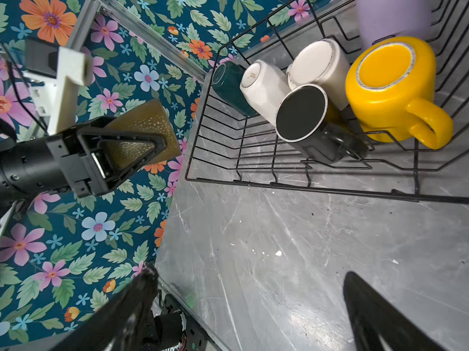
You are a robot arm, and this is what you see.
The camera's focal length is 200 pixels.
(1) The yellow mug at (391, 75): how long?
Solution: about 11 cm
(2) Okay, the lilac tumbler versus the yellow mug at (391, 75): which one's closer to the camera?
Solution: the yellow mug
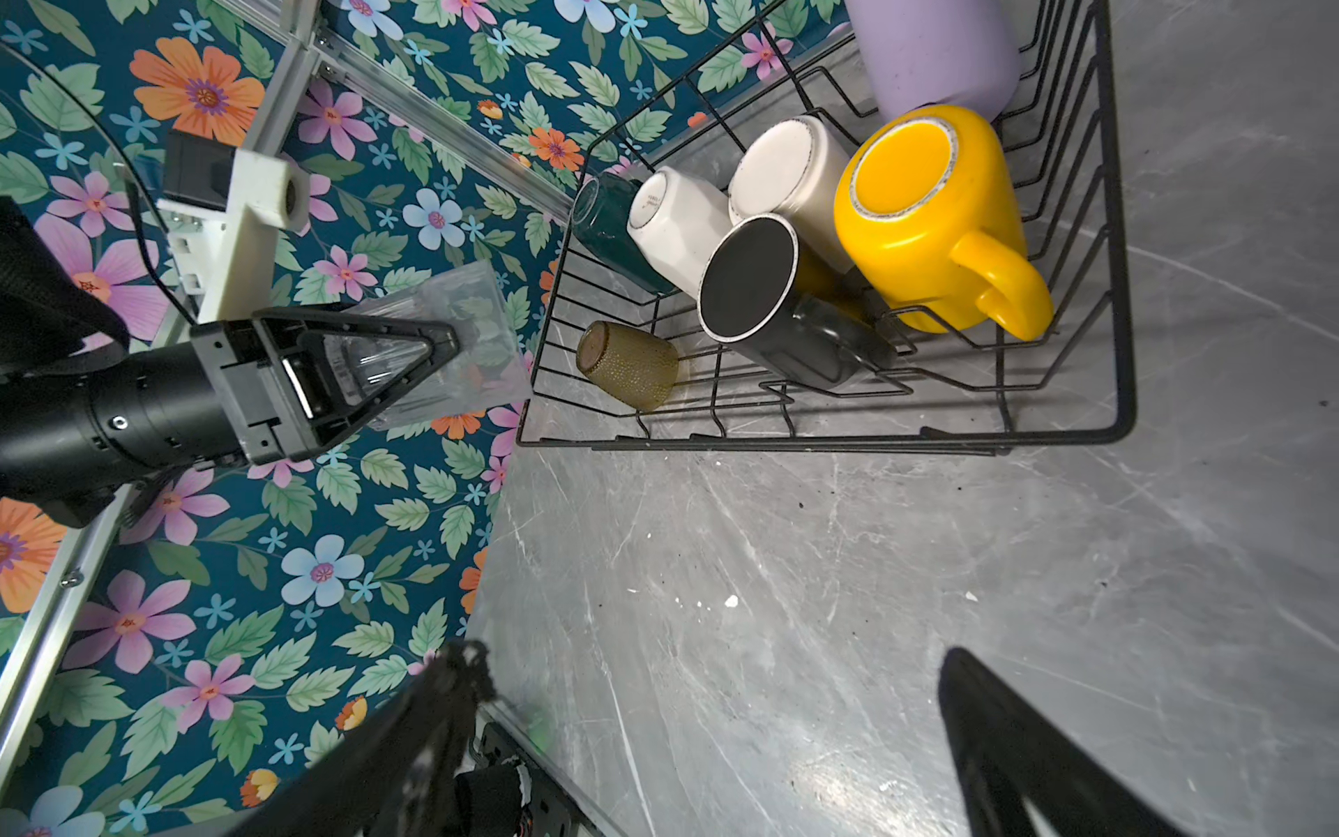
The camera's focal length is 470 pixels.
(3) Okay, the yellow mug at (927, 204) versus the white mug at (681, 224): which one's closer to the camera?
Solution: the yellow mug
